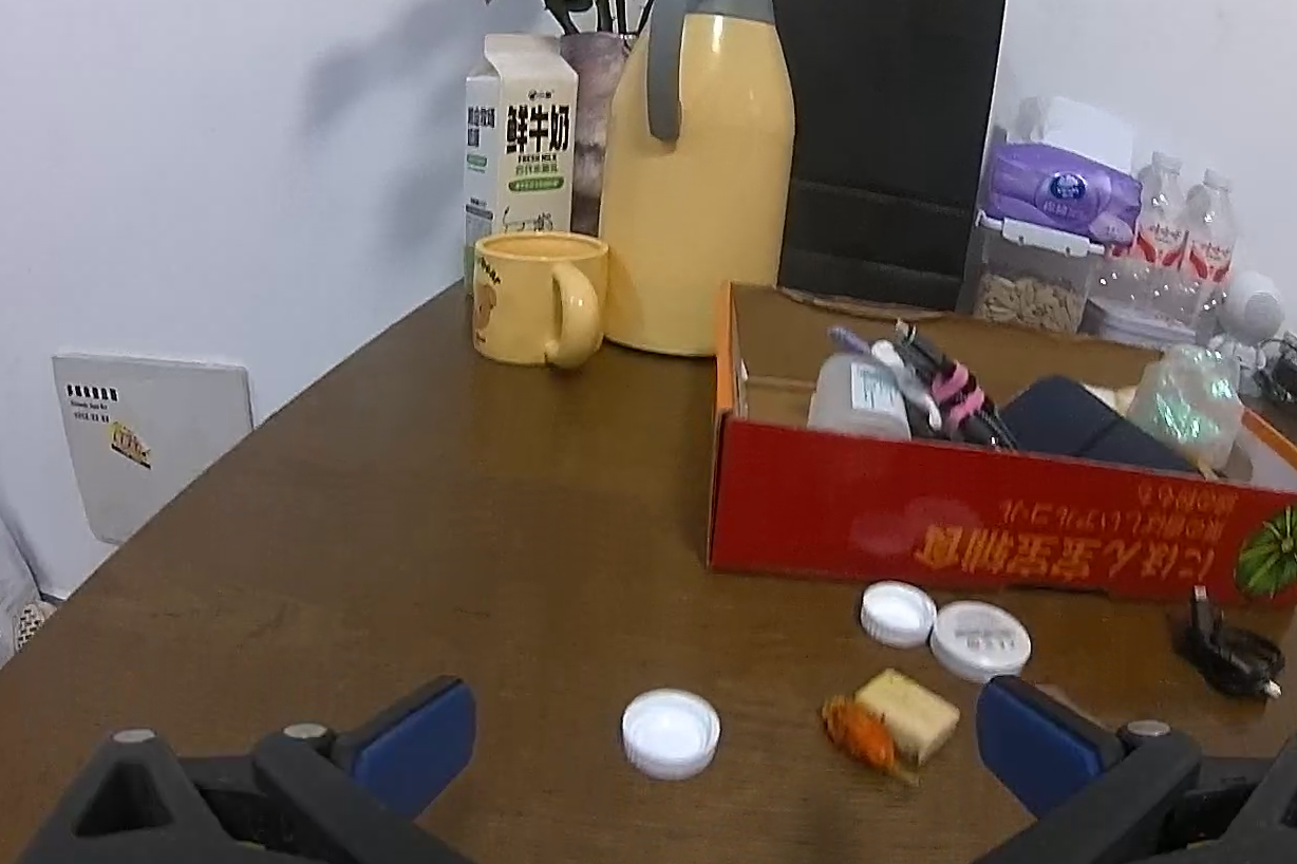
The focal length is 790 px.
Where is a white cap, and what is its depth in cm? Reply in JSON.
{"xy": [672, 734], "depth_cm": 23.4}
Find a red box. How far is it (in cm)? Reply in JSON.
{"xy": [1008, 523], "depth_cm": 31.4}
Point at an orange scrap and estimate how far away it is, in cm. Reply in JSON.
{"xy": [865, 734], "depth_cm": 24.1}
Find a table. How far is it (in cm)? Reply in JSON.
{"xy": [331, 523], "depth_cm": 33.0}
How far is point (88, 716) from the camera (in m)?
0.201
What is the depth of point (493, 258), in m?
0.491
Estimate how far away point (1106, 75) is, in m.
0.655
